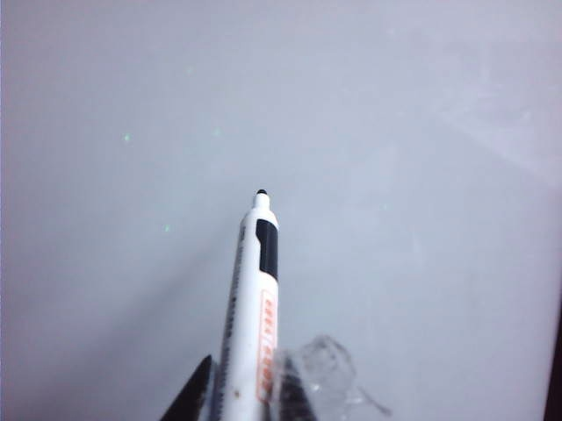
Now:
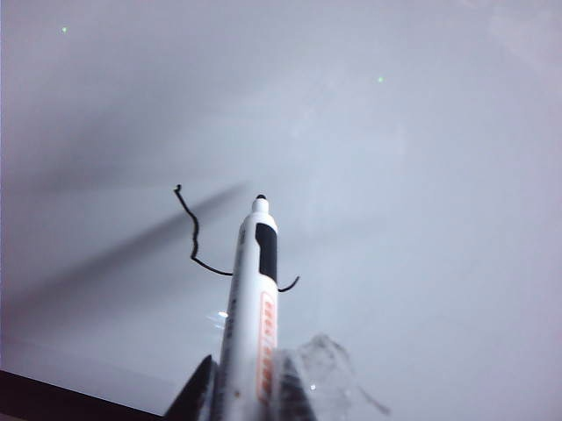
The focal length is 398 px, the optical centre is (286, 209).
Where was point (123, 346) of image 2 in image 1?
out of view
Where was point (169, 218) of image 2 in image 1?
hidden
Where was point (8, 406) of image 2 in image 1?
out of view
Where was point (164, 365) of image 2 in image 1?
out of view
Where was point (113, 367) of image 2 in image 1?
out of view
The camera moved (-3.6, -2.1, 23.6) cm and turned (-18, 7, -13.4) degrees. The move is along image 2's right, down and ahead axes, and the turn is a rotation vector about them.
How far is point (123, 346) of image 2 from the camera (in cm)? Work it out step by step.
Same point in image 1: out of view, so can't triangulate
Depth ≈ 32.9 cm
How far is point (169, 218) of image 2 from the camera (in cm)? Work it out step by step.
Same point in image 1: hidden, so can't triangulate
Depth ≈ 23.4 cm
